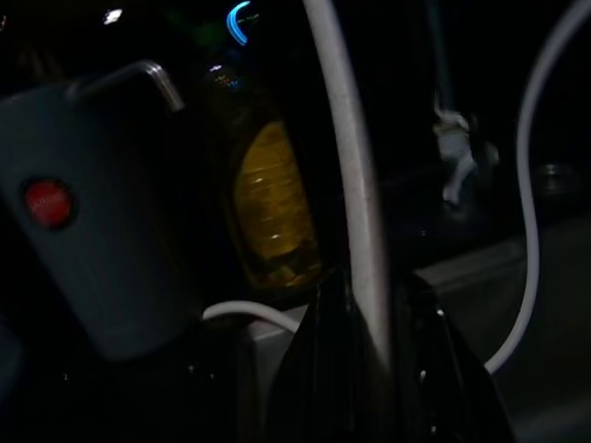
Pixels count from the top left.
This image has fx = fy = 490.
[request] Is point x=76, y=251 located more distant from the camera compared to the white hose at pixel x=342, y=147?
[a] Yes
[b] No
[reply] [a] Yes
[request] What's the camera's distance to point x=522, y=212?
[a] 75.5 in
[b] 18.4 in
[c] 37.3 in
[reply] [b] 18.4 in
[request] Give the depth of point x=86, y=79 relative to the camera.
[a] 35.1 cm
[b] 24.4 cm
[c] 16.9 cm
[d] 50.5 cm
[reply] [a] 35.1 cm
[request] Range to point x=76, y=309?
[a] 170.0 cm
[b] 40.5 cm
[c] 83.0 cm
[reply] [b] 40.5 cm
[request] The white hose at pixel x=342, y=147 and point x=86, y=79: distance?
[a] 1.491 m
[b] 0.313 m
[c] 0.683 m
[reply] [b] 0.313 m
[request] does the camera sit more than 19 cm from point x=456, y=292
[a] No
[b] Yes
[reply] [b] Yes
